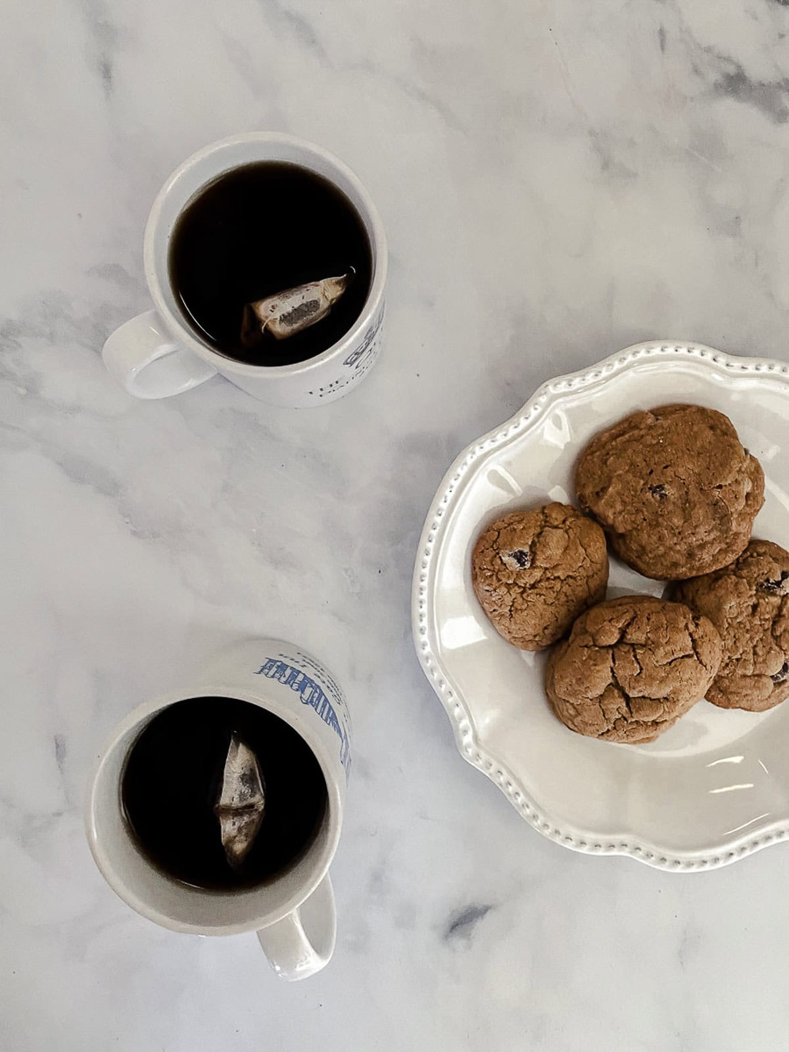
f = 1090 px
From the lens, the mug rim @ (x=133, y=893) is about thirteen inches away.
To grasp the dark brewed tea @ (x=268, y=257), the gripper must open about three inches.
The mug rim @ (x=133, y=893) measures three inches across.
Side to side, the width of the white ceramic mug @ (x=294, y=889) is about three inches.
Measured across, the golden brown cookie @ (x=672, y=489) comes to three inches.
